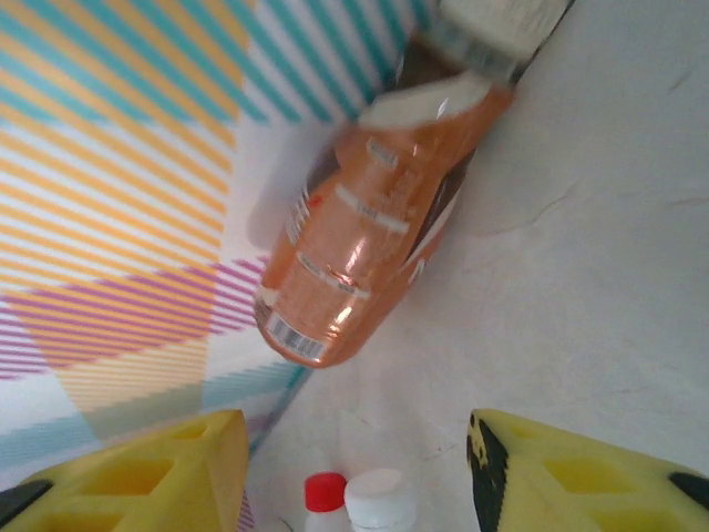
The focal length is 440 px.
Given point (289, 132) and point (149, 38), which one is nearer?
point (149, 38)

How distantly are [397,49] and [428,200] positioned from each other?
0.05 metres

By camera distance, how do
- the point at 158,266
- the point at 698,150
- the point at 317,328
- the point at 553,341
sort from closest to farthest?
the point at 698,150
the point at 553,341
the point at 317,328
the point at 158,266

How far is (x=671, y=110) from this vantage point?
0.10m

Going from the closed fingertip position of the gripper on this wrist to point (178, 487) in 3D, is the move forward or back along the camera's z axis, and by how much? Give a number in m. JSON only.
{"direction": "back", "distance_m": 0.031}

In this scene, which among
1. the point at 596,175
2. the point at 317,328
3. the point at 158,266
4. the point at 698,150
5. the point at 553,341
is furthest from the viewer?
the point at 158,266

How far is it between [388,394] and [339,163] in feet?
0.48

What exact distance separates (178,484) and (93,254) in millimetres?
144

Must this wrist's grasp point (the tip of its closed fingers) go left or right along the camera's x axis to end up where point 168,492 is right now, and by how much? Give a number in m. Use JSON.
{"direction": "left", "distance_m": 0.027}

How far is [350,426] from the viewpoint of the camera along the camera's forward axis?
0.30m

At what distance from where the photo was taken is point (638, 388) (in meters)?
0.12

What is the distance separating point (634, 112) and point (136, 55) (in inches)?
5.14

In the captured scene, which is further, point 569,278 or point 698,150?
point 569,278

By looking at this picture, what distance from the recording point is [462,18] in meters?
0.12

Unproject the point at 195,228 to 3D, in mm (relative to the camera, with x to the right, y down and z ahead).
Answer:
(-66, -17, 186)

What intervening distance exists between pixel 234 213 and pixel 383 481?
137mm

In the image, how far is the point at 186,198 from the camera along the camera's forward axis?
169mm

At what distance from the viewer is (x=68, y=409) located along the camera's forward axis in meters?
0.30

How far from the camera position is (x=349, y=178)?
0.474ft

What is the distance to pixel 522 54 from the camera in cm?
12.6

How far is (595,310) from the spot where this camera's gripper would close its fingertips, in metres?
0.08

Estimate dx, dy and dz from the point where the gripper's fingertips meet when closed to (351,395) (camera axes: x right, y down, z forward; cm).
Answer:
(0.0, 5.0, 19.6)

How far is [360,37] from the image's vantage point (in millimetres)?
135

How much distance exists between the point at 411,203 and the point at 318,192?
0.112 feet

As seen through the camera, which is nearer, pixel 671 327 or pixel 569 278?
pixel 671 327

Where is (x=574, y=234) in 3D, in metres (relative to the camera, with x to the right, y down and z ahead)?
(0.067, -0.010, 0.129)

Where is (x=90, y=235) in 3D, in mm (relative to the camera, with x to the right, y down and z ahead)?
(-100, -12, 167)
